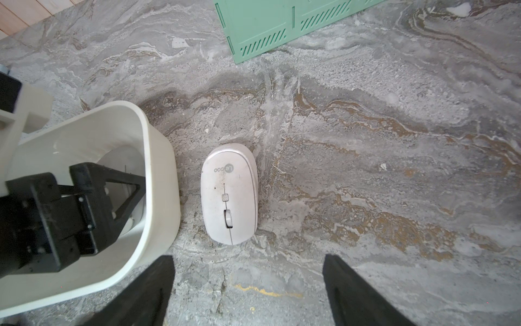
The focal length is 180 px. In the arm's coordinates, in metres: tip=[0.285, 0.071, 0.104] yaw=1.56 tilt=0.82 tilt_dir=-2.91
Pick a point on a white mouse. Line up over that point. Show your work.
White mouse: pixel (228, 173)
Where the gripper would land: (274, 247)
Offset right in the picture: about -0.040 m
Offset up in the picture: about 0.065 m
Picture right, in the arm's axes = (cos(yaw), sin(yaw)) = (cos(1.56), sin(1.56)) = (0.011, 1.000)
Picture up, in the arm's axes = (-sin(yaw), cos(yaw)) = (-1.000, 0.011)
Move = offset right * picture right + offset up * picture up = -0.040 * (0.011, 1.000) + 0.065 * (-1.000, 0.011) = (-0.065, -0.039) m
Target = tip + move = (0.285, 0.071) + (-0.065, -0.039) = (0.220, 0.032) m
Length of the move = sqrt((-0.065)^2 + (-0.039)^2) = 0.076 m
Lined up to begin with (within 0.02 m)? 0.076 >= 0.02, so no
